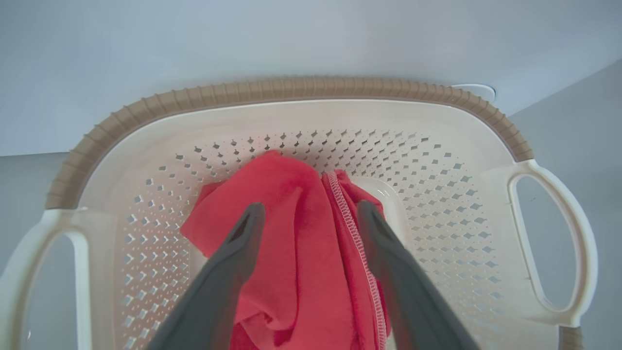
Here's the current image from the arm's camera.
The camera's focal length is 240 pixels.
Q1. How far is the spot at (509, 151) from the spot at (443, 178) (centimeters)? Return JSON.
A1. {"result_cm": 4.7}

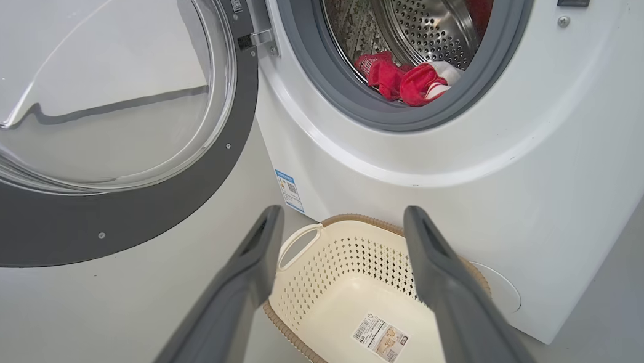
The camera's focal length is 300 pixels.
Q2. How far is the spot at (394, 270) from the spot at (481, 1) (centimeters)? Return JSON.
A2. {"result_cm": 52.6}

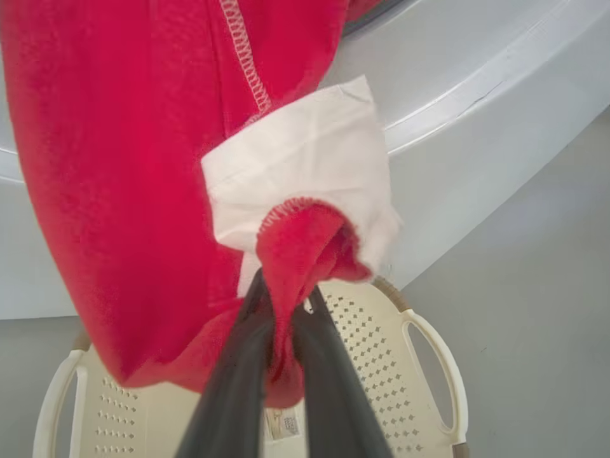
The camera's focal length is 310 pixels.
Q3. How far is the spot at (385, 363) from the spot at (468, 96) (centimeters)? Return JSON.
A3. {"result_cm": 22.6}

